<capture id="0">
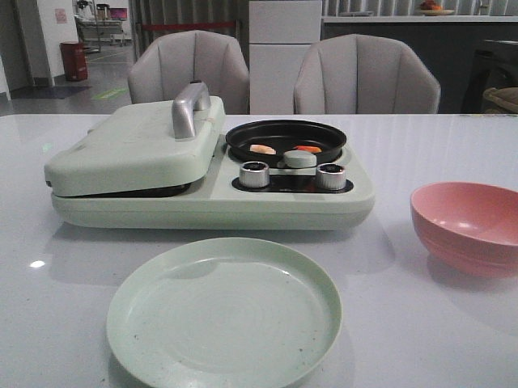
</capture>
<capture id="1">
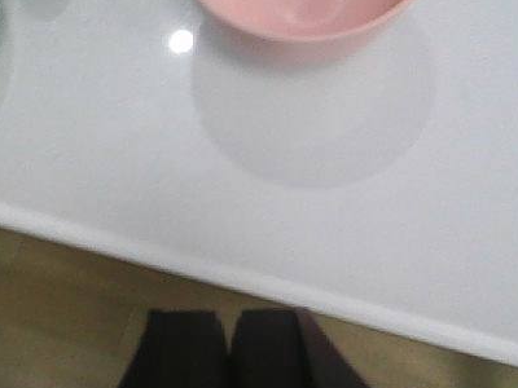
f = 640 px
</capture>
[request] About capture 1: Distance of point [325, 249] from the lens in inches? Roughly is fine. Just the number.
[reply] 13
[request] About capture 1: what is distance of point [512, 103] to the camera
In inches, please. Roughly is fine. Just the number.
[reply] 14
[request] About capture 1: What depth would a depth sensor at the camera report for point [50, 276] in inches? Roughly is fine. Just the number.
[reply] 45
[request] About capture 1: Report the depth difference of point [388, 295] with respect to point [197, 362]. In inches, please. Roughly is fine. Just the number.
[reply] 9
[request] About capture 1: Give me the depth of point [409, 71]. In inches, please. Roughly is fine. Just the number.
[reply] 14
